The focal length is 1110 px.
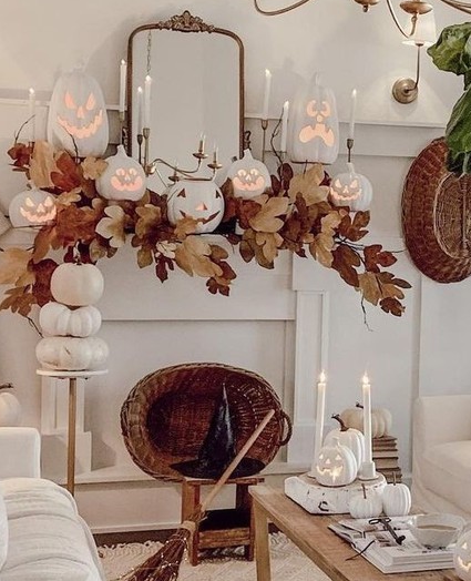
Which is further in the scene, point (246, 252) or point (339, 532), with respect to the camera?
point (246, 252)

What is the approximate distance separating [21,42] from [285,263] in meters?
1.36

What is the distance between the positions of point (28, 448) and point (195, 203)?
1.15 metres

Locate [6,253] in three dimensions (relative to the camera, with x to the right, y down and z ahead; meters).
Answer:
(-0.85, -0.14, 4.17)

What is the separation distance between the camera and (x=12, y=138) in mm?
4398

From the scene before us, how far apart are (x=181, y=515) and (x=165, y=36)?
1.90 m

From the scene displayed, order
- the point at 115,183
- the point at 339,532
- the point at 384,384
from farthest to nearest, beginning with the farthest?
1. the point at 384,384
2. the point at 115,183
3. the point at 339,532

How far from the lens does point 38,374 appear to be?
4271 millimetres

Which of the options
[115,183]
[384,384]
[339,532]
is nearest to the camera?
[339,532]

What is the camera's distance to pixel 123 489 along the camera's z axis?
14.9ft

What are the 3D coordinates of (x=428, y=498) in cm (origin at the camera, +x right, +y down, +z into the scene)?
(73, 79, 418)

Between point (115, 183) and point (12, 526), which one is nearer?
point (12, 526)

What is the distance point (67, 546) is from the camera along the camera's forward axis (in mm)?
2691

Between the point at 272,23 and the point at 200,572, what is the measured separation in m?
2.23

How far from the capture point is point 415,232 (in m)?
4.73

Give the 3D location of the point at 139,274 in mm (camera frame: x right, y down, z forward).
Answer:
(-387, -63, 4507)

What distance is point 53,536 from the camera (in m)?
2.74

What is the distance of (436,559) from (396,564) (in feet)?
0.32

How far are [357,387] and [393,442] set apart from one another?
0.37 meters

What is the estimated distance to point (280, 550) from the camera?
431 centimetres

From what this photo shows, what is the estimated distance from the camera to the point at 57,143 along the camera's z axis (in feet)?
13.9

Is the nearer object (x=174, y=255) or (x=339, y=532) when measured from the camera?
(x=339, y=532)

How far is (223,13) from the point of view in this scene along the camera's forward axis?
460 centimetres
